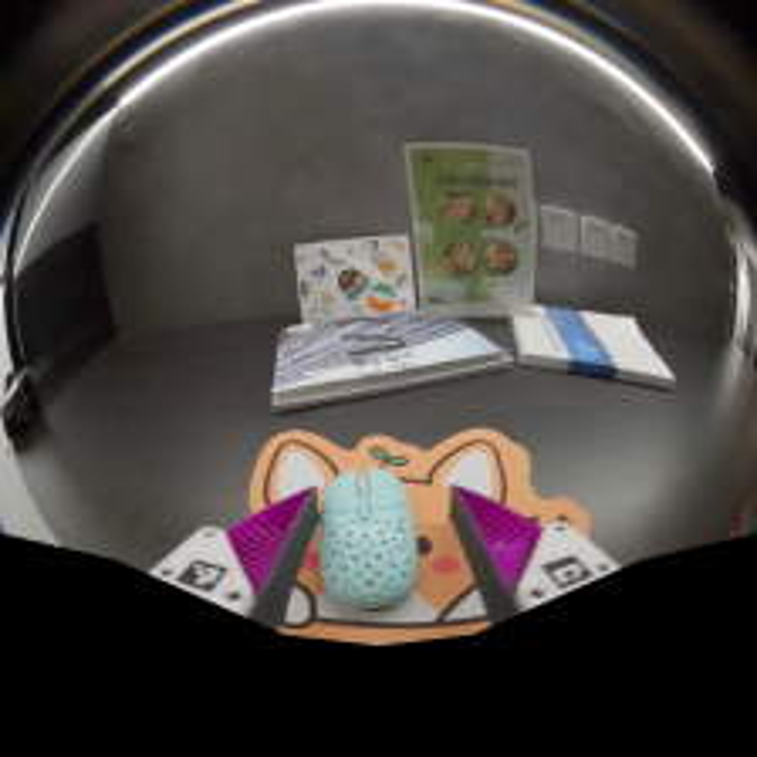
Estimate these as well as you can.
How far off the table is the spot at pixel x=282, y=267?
10.5 cm
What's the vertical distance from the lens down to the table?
19.3 cm
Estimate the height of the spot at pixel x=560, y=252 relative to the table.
13.8 cm
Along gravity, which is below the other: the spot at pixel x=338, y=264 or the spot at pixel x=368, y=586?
The spot at pixel x=368, y=586
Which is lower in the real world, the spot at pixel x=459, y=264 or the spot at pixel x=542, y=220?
The spot at pixel x=459, y=264
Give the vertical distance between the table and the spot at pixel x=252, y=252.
14.6 cm
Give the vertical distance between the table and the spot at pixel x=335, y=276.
8.5 cm
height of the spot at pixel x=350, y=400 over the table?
0.0 cm
